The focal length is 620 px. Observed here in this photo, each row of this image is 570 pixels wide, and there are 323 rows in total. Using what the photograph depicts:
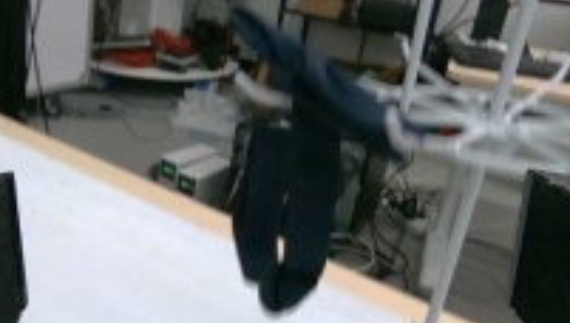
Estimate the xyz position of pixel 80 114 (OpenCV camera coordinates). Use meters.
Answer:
(-0.886, -0.204, 2.587)

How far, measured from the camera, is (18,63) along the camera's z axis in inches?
57.68

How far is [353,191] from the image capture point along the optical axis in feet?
6.171

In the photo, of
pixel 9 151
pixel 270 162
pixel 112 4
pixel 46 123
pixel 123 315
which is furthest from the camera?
pixel 112 4

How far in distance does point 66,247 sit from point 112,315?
3.73 inches

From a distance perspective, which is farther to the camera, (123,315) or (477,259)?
(477,259)

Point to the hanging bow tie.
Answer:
(287, 168)

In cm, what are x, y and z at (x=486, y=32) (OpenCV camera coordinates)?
(55.4, -36.1, 182.5)

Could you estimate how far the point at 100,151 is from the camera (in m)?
2.273

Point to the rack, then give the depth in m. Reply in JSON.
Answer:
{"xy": [449, 267], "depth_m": 0.286}

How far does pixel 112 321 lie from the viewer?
1.337ft

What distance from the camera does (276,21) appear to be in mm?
3515

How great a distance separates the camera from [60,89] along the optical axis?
8.442 ft

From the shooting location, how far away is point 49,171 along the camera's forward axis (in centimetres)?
60.4

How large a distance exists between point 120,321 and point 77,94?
258.2cm

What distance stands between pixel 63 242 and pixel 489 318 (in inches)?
58.10

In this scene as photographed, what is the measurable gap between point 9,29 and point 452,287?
4.568 feet

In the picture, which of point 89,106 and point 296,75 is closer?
point 296,75

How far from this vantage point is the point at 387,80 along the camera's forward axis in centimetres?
268.1
